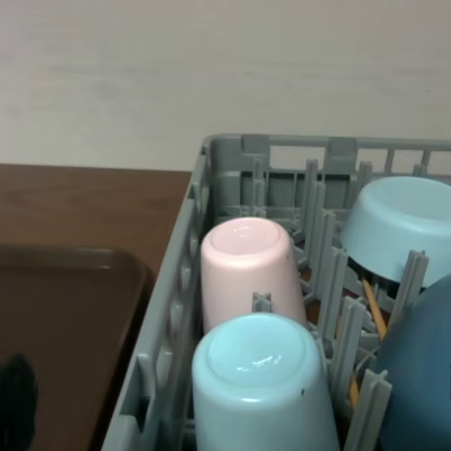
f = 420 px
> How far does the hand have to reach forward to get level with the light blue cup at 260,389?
5.6 cm
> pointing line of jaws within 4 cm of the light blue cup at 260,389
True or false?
false
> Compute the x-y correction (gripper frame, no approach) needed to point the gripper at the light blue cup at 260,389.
1.0 cm right; 5.6 cm down
